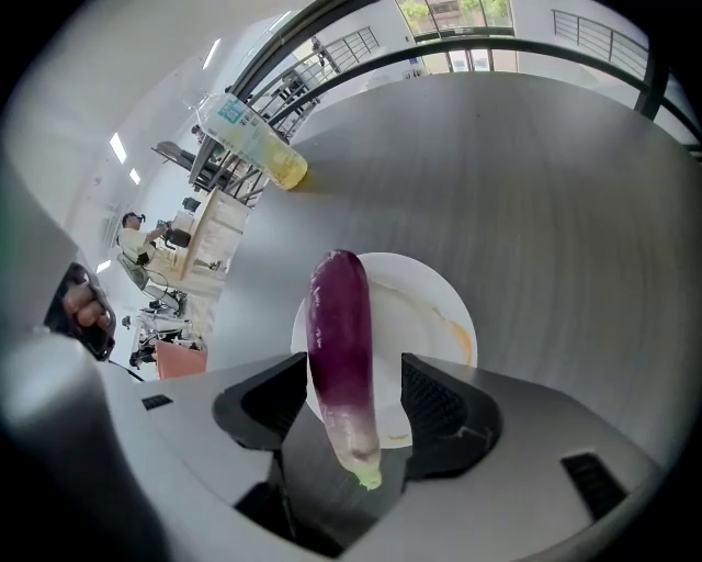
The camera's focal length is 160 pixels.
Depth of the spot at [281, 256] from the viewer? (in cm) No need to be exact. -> around 23 cm
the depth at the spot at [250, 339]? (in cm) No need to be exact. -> around 22 cm
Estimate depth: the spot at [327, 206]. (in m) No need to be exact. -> around 0.21 m
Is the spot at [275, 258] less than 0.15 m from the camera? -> no
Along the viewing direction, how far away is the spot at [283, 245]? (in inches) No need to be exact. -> around 9 in
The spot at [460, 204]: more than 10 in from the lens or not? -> no
